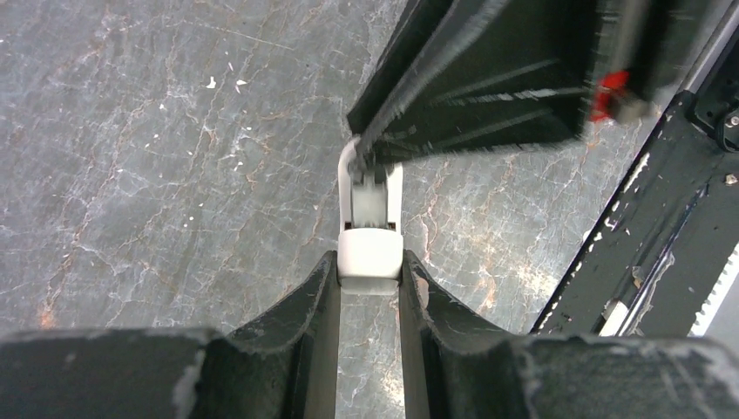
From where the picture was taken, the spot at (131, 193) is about 0.310 m away.
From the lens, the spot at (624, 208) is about 0.340 m away.
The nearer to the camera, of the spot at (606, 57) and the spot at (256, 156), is the spot at (606, 57).
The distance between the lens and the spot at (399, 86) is 0.126 m.
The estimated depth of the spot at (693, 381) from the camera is 0.031 m.
